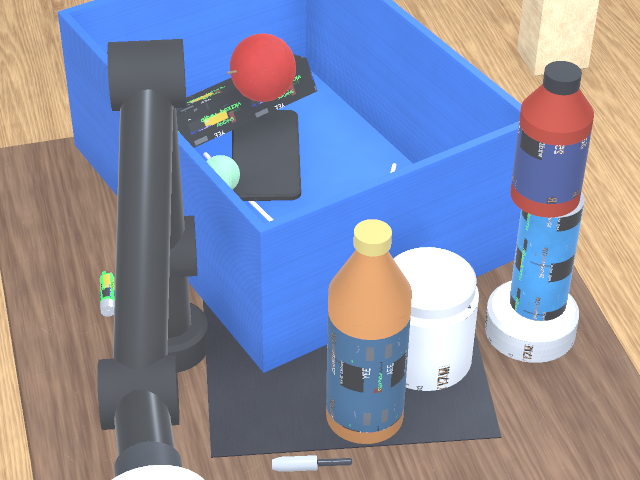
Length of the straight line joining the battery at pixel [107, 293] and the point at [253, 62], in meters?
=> roughly 0.28 m
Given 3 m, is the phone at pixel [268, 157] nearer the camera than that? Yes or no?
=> yes
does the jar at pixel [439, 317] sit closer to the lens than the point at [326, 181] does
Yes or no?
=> yes
